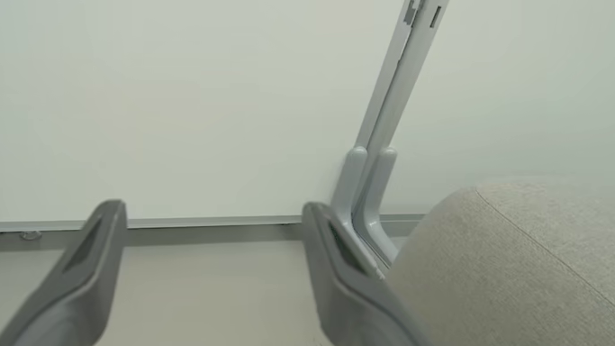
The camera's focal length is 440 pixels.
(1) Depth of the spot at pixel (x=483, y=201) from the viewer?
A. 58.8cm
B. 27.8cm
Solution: A
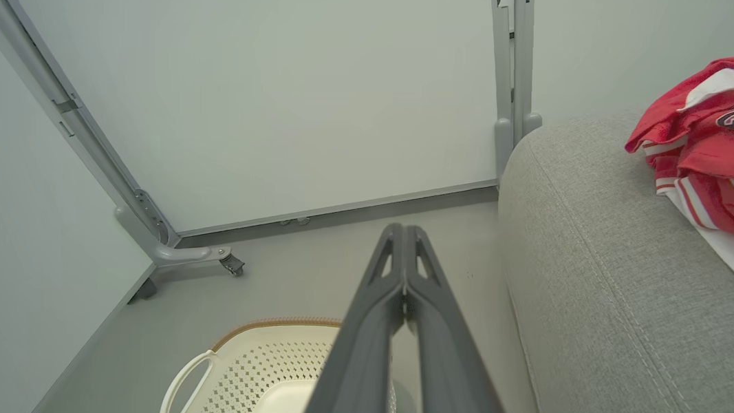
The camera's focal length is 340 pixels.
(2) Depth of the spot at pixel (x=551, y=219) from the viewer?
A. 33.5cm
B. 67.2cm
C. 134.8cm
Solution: A
